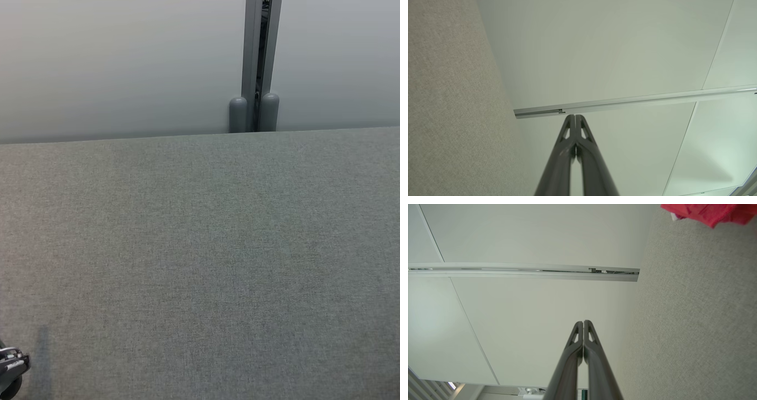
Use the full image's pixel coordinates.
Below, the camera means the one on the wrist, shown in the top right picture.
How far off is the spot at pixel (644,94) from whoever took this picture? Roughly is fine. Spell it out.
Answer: forty-nine centimetres
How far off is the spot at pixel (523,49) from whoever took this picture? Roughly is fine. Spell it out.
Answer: forty-three centimetres
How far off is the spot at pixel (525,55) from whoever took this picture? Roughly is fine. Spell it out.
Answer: forty-four centimetres
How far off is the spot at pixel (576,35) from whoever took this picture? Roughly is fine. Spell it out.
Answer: thirty-nine centimetres
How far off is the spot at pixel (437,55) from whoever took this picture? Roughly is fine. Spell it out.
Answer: sixteen centimetres
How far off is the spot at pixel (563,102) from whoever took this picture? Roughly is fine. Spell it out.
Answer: fifty centimetres
